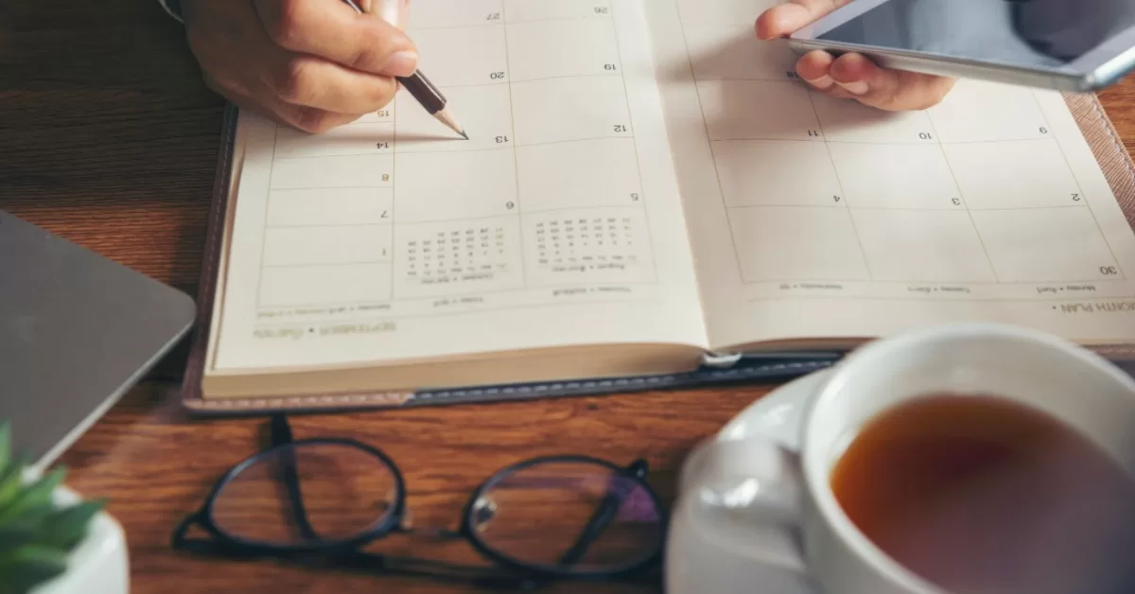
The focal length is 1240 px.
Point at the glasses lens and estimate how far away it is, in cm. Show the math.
Position in the image: (567, 518)
Endpoints: (472, 511), (660, 522)
Apparent size = sqrt((660 - 472)^2 + (522 - 511)^2) = 188 px
Actual size ≈ 5.2 cm
Distance = focal length * actual size / apparent size = 1240 * 5.2 / 188 = 34.3 cm
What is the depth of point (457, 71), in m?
0.434
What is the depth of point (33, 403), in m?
0.346
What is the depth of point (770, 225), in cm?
39.3
